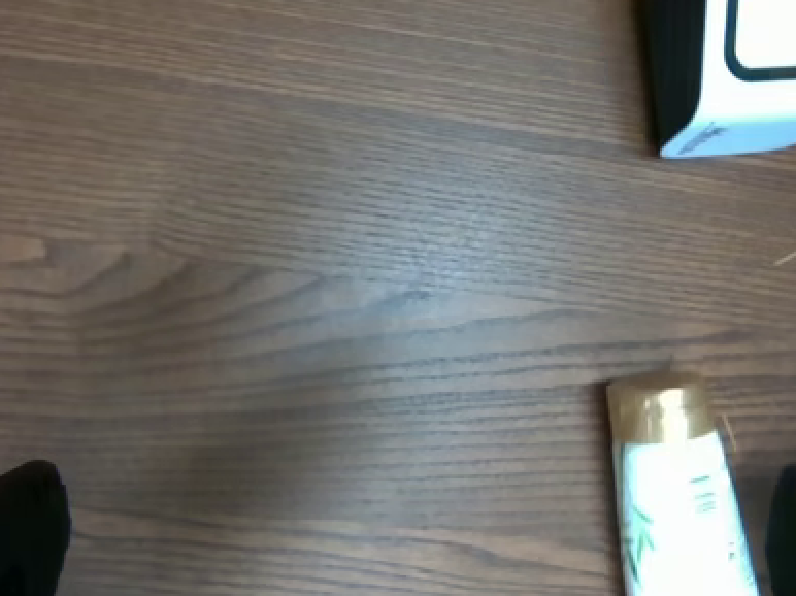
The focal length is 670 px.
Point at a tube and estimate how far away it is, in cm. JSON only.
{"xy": [685, 510], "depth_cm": 31.5}
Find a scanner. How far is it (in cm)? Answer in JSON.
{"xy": [768, 19], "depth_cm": 30.8}
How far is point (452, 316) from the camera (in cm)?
34.9
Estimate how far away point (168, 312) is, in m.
0.327
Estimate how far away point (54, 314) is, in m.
0.319
